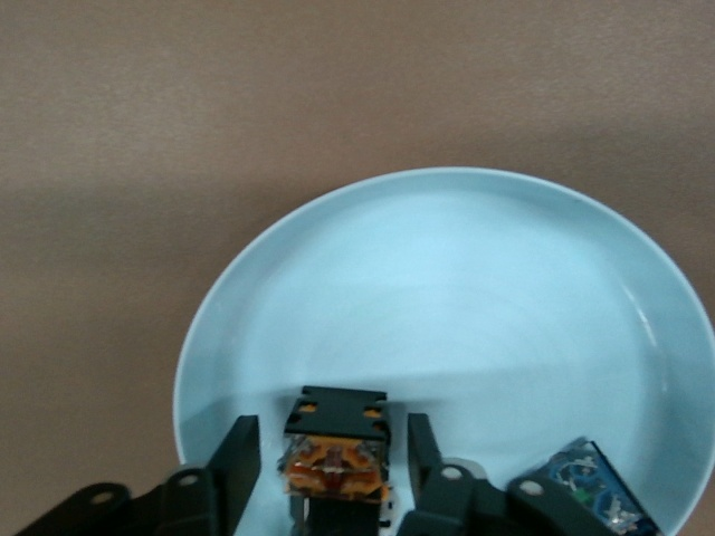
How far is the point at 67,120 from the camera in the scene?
0.142 m

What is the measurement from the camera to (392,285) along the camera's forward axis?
14.9cm

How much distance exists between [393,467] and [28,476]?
0.506 ft

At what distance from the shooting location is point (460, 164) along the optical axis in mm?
141

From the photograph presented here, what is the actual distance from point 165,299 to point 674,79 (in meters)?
0.182

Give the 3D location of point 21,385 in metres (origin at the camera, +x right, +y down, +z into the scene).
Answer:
(-0.134, 0.045, 0.170)

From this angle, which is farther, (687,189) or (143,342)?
(143,342)

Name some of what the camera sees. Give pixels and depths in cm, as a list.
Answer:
- orange switch [336,452]: 13.8 cm
- pale blue plate [447,302]: 15.0 cm

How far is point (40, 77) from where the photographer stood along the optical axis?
0.139 meters

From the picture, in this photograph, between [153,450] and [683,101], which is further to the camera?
[153,450]

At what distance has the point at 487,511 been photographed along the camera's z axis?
105 millimetres

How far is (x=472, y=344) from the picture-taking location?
155 millimetres

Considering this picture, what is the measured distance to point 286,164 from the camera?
14.3 centimetres

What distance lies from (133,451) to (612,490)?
0.598ft

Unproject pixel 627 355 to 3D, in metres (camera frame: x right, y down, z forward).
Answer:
(0.094, 0.029, 0.152)

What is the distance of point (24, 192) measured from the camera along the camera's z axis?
14.9 cm

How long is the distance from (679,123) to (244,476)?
180 millimetres
